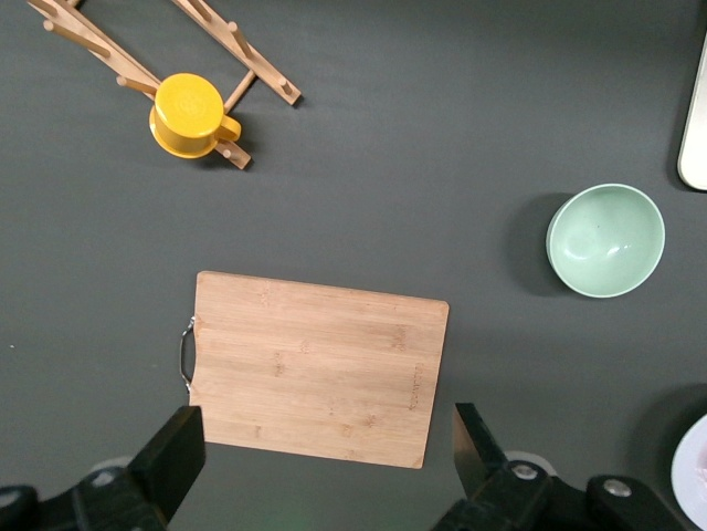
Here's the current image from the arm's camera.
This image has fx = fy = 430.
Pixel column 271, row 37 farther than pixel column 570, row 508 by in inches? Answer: 16.7 in
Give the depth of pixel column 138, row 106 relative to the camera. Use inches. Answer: 21.2 in
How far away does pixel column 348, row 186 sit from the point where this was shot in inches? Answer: 21.6 in
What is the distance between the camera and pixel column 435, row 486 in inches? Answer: 24.0 in
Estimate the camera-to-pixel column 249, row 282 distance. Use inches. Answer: 22.0 in
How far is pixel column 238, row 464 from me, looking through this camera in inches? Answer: 24.0 in
